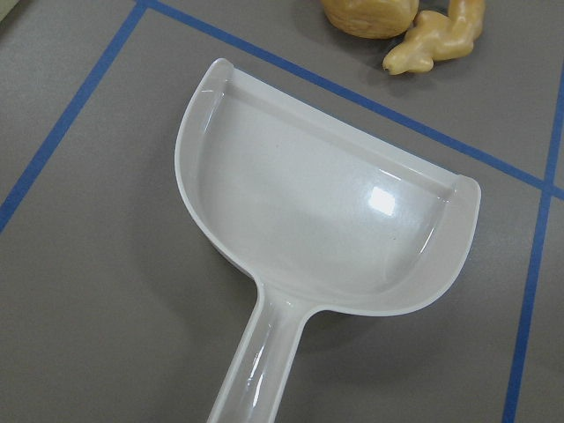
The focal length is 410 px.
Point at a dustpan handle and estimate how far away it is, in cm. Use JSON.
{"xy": [249, 396], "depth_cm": 21.6}
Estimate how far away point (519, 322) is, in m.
0.332
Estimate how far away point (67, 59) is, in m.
0.324
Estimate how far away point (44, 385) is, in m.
0.259
